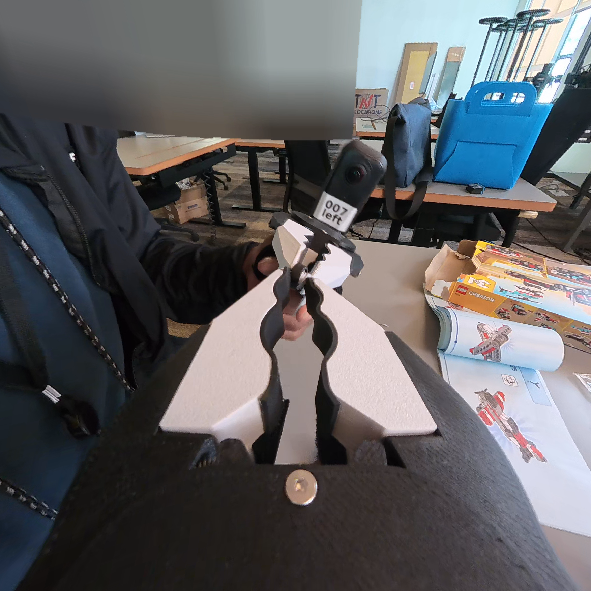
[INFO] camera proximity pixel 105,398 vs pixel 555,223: pixel 105,398
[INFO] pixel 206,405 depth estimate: 0.069 meters
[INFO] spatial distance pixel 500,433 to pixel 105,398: 0.418 meters
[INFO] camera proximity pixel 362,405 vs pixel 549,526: pixel 362,405
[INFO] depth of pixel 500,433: 0.296 meters
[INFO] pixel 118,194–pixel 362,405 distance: 0.333 meters
